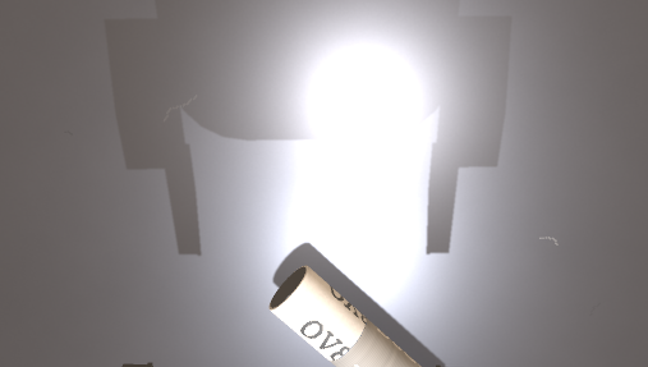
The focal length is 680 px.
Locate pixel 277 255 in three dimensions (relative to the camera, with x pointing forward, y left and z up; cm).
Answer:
(22.6, 1.5, -2.3)

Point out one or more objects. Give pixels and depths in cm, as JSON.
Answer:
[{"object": "battery", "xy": [355, 347], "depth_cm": 21.6}]

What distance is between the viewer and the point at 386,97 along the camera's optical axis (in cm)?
20.7

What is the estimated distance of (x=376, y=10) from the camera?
0.198 meters

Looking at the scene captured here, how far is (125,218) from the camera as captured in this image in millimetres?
225

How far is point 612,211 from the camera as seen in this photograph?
214mm

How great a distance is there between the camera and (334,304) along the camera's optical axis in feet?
0.706

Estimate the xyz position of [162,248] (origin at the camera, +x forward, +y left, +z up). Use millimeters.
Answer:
(228, 53, -21)

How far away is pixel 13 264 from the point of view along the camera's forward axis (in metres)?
0.233

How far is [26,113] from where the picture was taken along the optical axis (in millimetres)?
215

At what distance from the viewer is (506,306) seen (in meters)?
0.227
